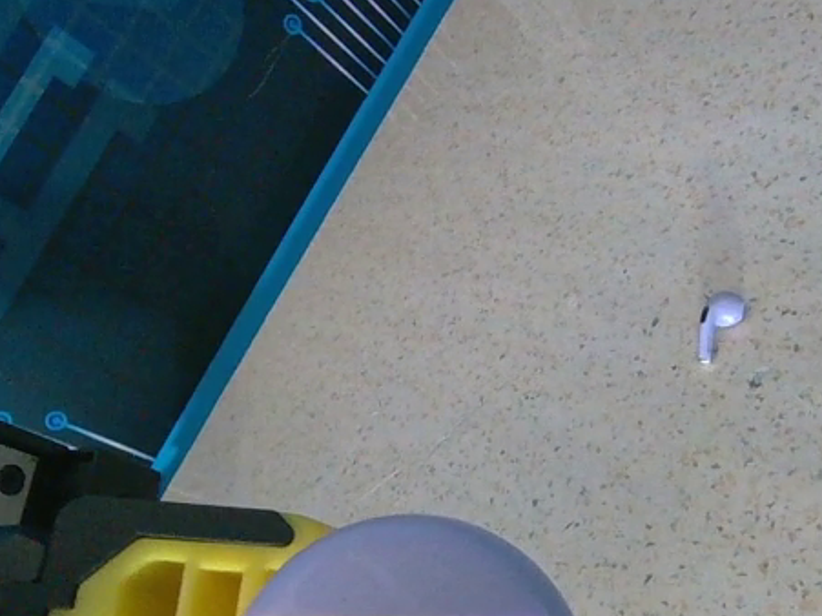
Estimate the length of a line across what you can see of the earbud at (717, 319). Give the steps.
Actual size ≈ 2.7 cm
Edges: (699, 344), (736, 295)
Size in the image = √((736 - 699)² + (344 - 295)²) = 61 px
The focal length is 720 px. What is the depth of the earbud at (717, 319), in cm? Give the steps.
Distance from the camera = focal length · actual size / size in the image = 720 · 2.7 / 61 = 31.9 cm
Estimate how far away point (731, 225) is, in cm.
34.2
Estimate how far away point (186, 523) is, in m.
0.116
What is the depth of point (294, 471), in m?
0.505
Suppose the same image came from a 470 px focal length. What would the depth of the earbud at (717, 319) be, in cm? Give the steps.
Distance from the camera = focal length · actual size / size in the image = 470 · 2.7 / 61 = 20.8 cm
